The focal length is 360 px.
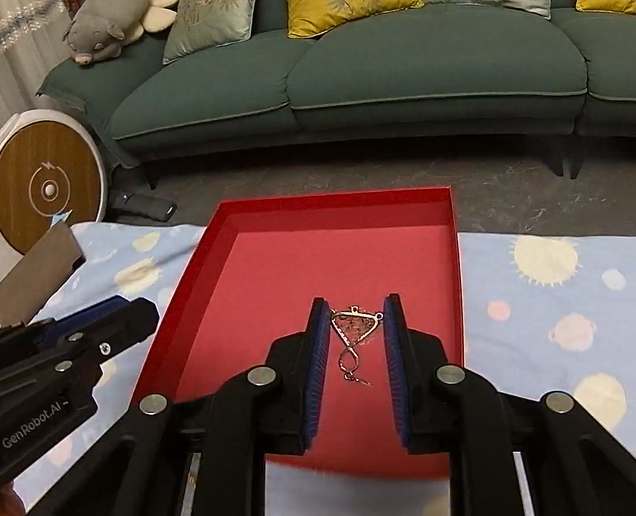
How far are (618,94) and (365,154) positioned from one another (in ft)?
2.522

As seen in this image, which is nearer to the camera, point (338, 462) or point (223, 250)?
point (338, 462)

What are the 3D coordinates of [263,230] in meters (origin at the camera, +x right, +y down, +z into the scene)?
(-0.061, -0.030, 0.396)

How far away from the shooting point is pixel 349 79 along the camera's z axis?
0.728 metres

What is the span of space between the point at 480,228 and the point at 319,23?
74.7 cm

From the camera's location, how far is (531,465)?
5.7cm

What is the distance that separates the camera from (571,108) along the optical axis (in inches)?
23.48

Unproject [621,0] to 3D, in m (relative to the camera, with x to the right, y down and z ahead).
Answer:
(0.853, -0.706, 0.540)

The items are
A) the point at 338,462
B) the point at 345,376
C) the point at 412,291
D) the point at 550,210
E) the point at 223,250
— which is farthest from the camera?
the point at 550,210

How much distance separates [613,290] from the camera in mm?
232

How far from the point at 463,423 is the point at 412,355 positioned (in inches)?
1.14

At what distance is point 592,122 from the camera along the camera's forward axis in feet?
1.991

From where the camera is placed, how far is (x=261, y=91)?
817 millimetres

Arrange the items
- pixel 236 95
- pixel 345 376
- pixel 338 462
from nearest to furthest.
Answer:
1. pixel 338 462
2. pixel 345 376
3. pixel 236 95

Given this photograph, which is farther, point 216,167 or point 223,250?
point 216,167

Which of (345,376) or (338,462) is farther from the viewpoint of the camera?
(345,376)

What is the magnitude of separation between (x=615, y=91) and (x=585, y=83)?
2.93 inches

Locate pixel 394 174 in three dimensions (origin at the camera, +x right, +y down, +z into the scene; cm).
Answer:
(21.9, -24.0, 100.3)

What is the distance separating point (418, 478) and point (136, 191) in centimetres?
147.0

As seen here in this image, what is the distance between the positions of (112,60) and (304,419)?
1.413 meters

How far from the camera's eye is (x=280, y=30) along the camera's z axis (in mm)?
1056

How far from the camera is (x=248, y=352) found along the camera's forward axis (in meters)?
0.307

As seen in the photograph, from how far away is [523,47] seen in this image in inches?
23.25
